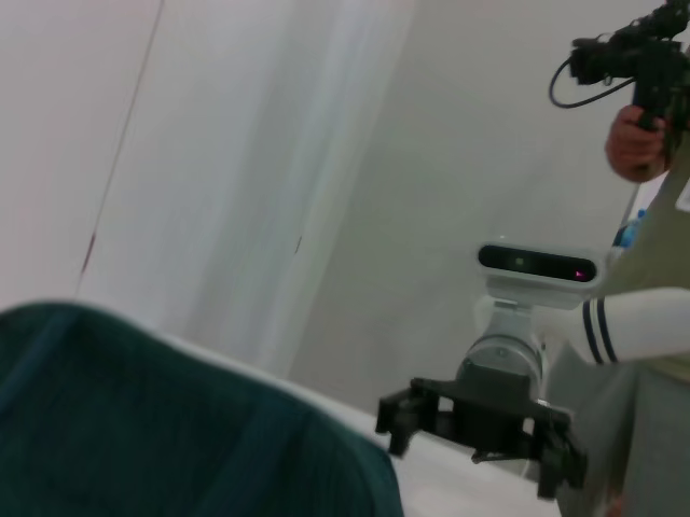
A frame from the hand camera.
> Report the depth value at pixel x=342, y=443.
about 215 mm
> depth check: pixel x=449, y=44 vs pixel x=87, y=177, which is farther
pixel x=449, y=44
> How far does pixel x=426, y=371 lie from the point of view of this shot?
about 1632 mm
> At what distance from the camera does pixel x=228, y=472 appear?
about 216 mm
